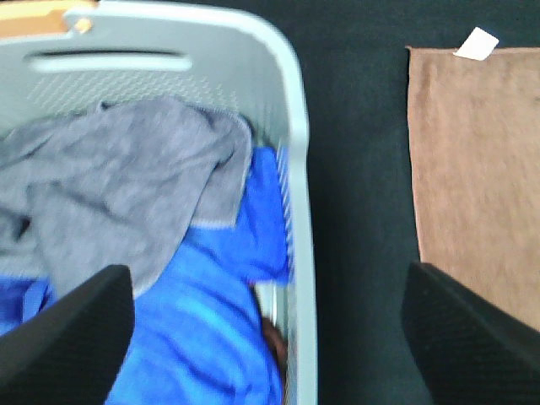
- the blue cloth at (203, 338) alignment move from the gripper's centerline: 4.8 cm left, 15.6 cm down
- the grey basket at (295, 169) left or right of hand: right
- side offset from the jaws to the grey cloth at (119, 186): 12.4 cm left
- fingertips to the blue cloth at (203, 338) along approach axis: 16.1 cm
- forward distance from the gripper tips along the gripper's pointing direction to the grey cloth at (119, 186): 23.4 cm
